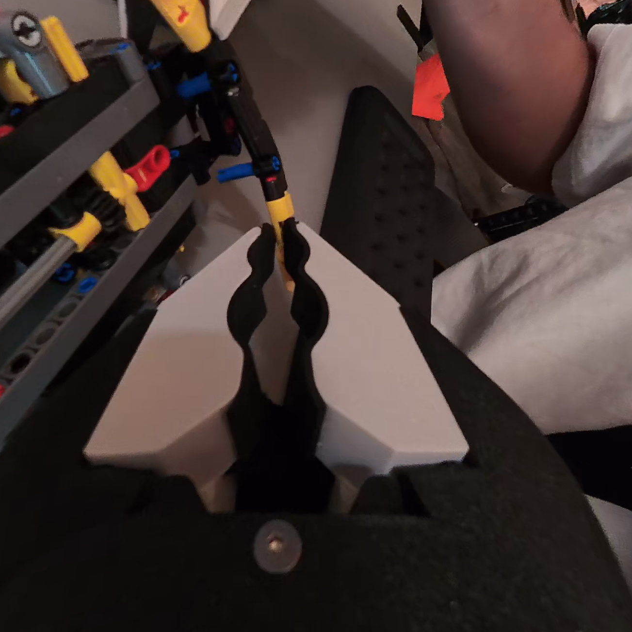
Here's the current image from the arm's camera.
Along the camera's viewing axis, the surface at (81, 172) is 8.7 centimeters out.
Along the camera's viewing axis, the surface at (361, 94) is 26.5 centimeters out.
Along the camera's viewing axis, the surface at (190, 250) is 16.0 centimeters out.
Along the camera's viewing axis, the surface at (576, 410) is 21.5 centimeters out.
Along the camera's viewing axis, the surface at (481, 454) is 7.0 centimeters out.
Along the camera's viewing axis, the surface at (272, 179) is 12.5 centimeters out.
